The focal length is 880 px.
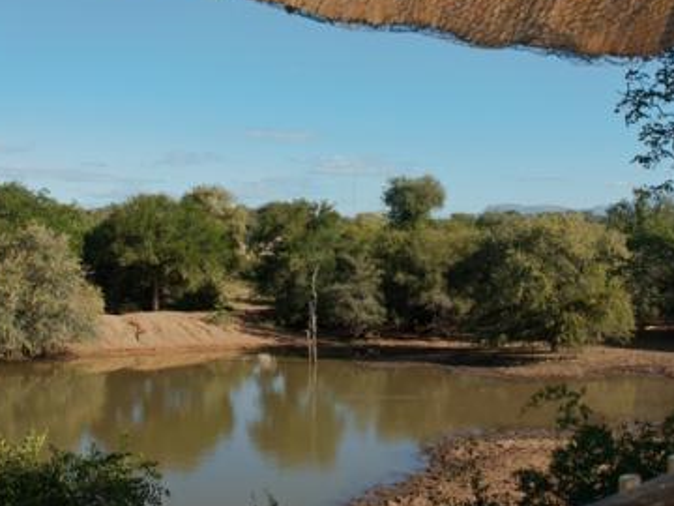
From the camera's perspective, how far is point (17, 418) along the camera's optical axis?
17.5m

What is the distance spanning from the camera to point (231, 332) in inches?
1143

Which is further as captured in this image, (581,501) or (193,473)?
(193,473)

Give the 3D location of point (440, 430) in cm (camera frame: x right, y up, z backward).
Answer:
(195, -332, -1647)

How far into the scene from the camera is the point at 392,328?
3021 centimetres

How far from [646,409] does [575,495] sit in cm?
1380

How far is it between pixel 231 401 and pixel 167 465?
19.2ft

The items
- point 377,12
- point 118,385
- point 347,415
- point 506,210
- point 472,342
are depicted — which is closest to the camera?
point 377,12

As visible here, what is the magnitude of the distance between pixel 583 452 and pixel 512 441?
1044 cm

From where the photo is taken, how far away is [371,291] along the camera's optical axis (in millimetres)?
28356

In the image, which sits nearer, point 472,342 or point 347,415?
point 347,415

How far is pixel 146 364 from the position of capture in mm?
24992

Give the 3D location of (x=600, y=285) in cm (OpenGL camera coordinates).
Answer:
(682, -85, -2269)

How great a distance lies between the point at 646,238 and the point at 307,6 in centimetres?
489

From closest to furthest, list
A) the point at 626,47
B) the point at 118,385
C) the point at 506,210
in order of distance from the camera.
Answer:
the point at 626,47 < the point at 118,385 < the point at 506,210

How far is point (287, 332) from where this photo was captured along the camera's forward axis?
30.2 m

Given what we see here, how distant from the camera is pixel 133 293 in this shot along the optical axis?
3203cm

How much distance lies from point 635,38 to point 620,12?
0.10m

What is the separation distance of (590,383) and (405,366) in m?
5.23

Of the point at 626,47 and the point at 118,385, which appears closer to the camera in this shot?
the point at 626,47

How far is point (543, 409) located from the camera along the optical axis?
18.0 metres

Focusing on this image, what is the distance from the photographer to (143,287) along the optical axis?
104 feet

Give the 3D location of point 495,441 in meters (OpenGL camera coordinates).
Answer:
(2.73, -3.24, -15.12)
